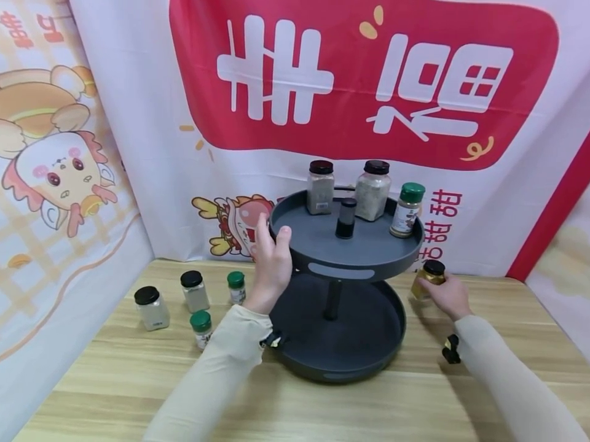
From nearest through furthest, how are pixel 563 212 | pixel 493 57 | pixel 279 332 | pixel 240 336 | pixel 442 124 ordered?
pixel 240 336 < pixel 279 332 < pixel 493 57 < pixel 442 124 < pixel 563 212

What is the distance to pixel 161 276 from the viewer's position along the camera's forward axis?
76.6 centimetres

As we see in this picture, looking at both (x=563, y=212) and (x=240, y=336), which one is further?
(x=563, y=212)

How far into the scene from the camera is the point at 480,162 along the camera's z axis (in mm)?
600

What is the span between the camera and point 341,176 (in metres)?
0.66

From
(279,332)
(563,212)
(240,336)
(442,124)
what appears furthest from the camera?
(563,212)

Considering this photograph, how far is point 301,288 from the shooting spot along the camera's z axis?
679 mm

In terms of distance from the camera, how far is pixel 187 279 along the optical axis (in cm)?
63.6

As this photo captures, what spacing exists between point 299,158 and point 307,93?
0.15m

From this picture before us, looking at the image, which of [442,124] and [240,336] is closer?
[240,336]

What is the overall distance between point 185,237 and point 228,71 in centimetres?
46.8

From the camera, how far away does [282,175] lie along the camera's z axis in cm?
68.0

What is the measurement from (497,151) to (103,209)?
0.82m

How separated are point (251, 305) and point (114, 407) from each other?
35.6 centimetres

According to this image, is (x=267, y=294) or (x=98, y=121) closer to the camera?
(x=267, y=294)

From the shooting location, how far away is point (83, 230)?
0.59 m

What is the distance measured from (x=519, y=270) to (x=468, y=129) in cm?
48.0

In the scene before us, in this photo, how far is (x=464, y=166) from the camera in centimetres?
61.2

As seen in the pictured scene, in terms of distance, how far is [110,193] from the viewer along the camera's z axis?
2.166 feet

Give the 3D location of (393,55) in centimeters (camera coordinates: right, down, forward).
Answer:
(17.5, -32.7, 51.9)

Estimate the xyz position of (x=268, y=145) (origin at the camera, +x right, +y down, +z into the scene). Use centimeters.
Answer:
(-5.7, -18.0, 63.2)

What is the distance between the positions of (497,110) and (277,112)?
1.399ft

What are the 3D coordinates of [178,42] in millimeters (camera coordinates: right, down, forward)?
(-201, -341, 517)
